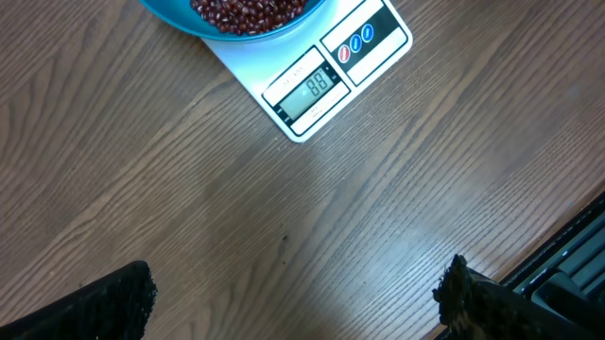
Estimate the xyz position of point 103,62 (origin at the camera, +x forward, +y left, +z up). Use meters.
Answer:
(0.295, 0.194, 0.105)

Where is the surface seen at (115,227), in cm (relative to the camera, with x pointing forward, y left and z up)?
(31.4, 19.4, -5.8)

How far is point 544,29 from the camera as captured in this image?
1.006ft

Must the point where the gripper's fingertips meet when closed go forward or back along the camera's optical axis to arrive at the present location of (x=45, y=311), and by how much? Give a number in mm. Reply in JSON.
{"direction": "back", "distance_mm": 32}

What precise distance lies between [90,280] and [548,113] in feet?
1.68

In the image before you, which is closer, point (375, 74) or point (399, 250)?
point (375, 74)

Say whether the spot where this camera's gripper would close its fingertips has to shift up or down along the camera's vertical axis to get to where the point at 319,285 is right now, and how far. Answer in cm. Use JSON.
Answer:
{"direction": "down", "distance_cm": 9.0}

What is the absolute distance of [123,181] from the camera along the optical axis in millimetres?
309

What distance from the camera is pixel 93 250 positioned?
316mm

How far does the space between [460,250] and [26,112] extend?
0.47 metres

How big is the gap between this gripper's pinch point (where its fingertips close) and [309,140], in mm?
226

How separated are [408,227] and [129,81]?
0.32 meters

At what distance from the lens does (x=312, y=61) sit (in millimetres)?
283

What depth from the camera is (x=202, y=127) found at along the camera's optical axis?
306 mm

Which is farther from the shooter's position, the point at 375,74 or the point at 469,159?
the point at 469,159

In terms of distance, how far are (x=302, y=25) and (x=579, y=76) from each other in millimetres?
289

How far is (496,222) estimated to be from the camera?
33.0 centimetres

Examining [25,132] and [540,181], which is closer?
[25,132]

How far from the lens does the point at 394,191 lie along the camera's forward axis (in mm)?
321

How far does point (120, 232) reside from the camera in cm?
31.5

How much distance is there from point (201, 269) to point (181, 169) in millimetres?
108

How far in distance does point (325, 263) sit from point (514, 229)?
0.21 metres

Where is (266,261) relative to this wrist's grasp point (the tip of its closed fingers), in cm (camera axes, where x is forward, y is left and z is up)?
(23.0, 3.9, -6.2)

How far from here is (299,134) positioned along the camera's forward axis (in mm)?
296

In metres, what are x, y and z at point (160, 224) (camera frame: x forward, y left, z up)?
(0.316, 0.148, -0.055)
